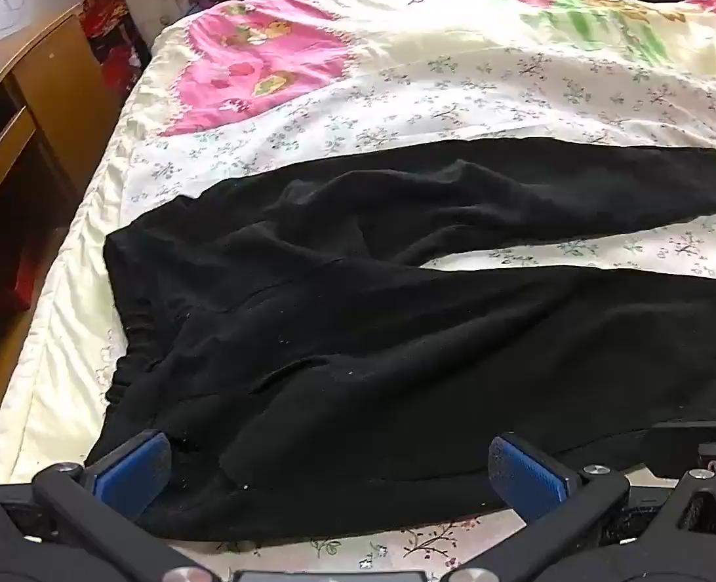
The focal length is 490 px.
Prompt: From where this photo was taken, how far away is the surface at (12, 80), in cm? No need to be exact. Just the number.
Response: 79

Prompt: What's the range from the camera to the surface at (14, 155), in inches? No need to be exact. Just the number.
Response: 32

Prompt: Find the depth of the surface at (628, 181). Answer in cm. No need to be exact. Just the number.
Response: 51

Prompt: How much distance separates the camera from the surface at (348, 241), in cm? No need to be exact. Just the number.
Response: 48

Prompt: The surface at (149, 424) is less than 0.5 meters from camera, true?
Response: yep

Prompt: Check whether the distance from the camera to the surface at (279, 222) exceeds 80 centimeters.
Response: nope

